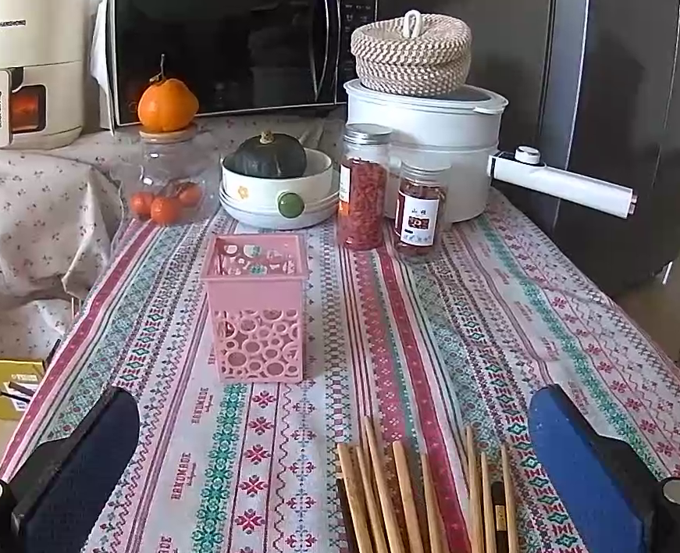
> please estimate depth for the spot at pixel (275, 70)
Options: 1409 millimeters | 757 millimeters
757 millimeters
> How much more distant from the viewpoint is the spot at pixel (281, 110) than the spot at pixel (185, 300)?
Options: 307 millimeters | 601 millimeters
307 millimeters
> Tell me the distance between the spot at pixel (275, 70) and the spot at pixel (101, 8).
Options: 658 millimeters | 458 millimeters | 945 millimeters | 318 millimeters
318 millimeters
